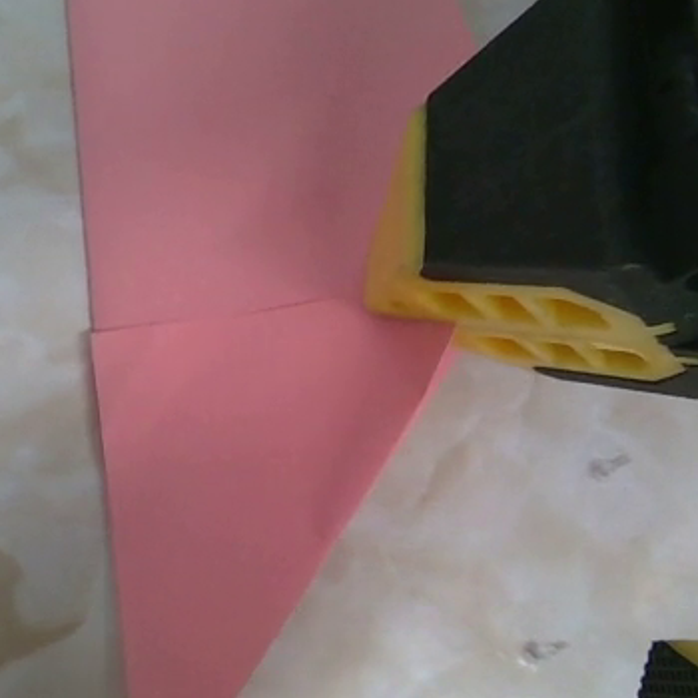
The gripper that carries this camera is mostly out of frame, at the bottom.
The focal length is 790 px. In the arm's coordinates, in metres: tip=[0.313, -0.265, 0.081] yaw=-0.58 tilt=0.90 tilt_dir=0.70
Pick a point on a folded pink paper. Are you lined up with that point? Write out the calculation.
Folded pink paper: pixel (236, 344)
Where the gripper would land, going straight down: (168, 689)
Offset right in the image ≈ 0.010 m
Offset up in the image ≈ 0.075 m
Image right, in the arm's axes = (cos(yaw), sin(yaw)) = (cos(-0.58), sin(-0.58)) = (0.836, -0.548)
Image up, in the arm's axes = (-sin(yaw), cos(yaw)) = (0.548, 0.836)
Move = offset right · image right + offset up · image up = 0.010 · (0.836, -0.548) + 0.075 · (0.548, 0.836) = (0.049, 0.057) m
Target = tip + move = (0.313, -0.265) + (0.049, 0.057) = (0.362, -0.208) m
Length of the move = √(0.049² + 0.057²) = 0.075 m
Lined up (within 0.02 m)? 0.075 ≥ 0.02, so no
